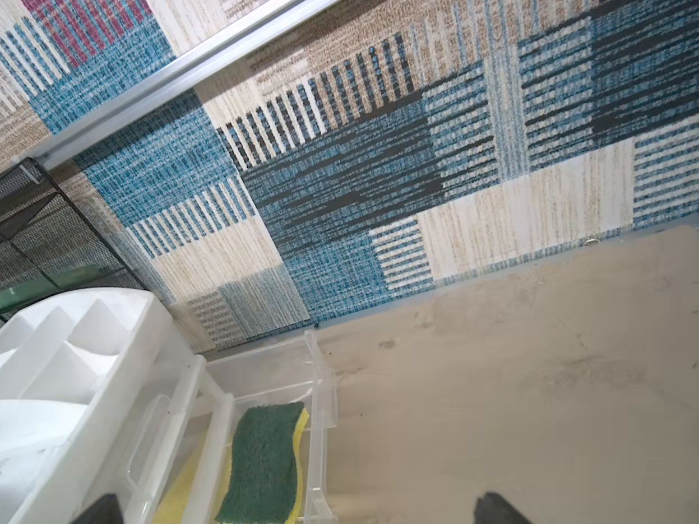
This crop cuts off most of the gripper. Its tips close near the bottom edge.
(1) I need to know whether the sponge at x=262, y=501 is less than 500 millimetres from the hand's fingertips.
Solution: yes
